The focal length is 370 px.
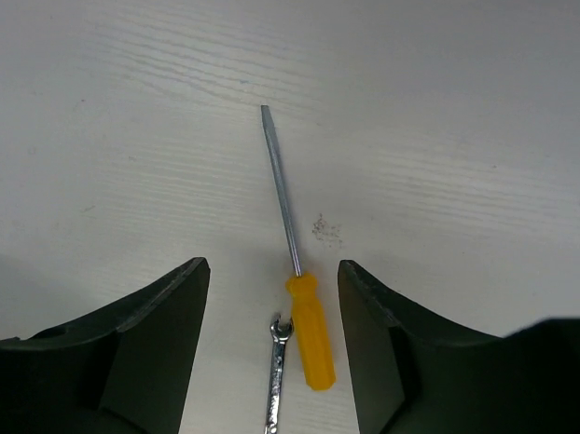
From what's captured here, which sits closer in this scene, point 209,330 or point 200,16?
point 200,16

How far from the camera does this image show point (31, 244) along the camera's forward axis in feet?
0.655

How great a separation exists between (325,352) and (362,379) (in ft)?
0.321

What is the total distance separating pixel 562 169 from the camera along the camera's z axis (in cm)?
18.6

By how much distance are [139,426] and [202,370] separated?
14.3 centimetres

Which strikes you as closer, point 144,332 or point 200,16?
point 144,332

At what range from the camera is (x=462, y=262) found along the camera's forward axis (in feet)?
0.649

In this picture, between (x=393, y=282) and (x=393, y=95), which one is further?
(x=393, y=282)

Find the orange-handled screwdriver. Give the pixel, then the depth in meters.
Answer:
(310, 332), 0.193 meters

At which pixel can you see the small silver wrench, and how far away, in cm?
(275, 386), 21.5 cm

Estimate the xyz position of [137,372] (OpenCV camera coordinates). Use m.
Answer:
(-0.034, 0.035, 0.079)

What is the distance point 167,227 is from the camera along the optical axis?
196 mm

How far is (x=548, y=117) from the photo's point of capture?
7.13 inches

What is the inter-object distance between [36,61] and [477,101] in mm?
219

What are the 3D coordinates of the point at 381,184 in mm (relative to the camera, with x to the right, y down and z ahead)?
(47, -17, 190)

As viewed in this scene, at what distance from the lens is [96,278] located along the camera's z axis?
0.667 feet

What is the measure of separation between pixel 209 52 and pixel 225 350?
162 mm

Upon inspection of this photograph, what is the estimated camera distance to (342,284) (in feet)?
0.445

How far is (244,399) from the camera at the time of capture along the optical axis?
0.219 metres
